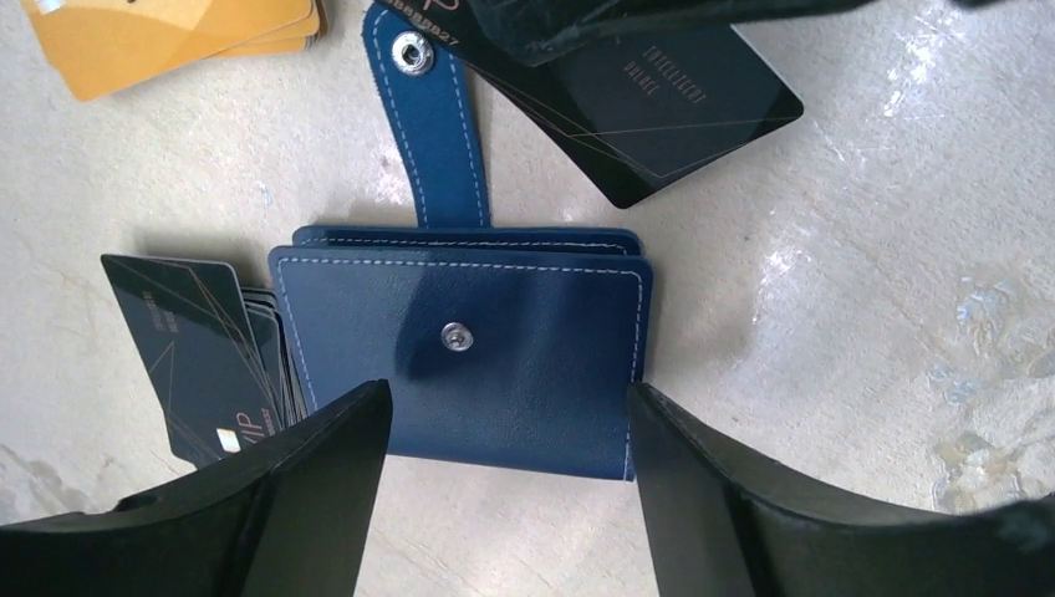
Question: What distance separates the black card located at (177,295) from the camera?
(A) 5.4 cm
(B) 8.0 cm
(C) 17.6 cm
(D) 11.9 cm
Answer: (C)

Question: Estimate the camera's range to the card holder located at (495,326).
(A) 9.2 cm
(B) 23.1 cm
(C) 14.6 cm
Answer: (C)

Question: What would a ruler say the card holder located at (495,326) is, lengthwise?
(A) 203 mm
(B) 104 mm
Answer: (B)

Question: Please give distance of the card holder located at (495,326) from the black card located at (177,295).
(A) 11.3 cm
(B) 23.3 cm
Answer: (A)

